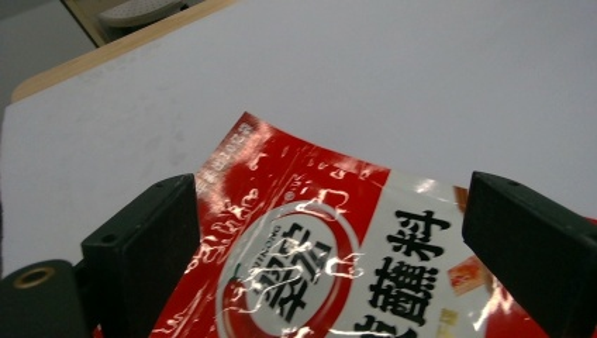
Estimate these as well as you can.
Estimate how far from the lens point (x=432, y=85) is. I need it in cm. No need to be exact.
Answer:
22 centimetres, roughly.
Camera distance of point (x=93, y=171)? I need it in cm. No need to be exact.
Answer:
Roughly 22 centimetres from the viewpoint.
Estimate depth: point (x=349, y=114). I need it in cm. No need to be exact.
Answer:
Looks like 22 centimetres.
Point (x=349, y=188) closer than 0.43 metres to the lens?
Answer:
Yes
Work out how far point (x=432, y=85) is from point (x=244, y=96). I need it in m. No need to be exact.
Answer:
~0.15 metres
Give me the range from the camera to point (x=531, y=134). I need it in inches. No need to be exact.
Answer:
Approximately 7 inches.
